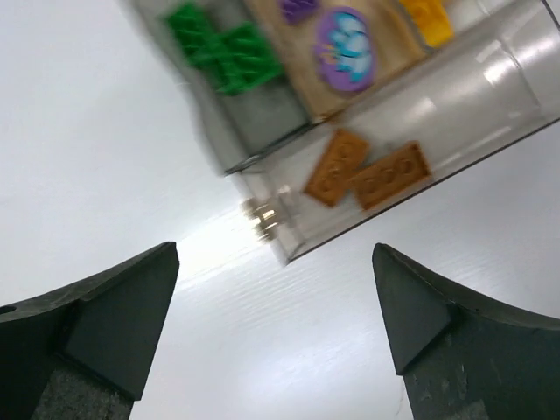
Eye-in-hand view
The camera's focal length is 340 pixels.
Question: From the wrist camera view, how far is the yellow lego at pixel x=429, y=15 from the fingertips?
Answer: 21 centimeters.

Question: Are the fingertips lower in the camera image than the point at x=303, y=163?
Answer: Yes.

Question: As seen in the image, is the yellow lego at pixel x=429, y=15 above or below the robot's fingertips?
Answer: Above.

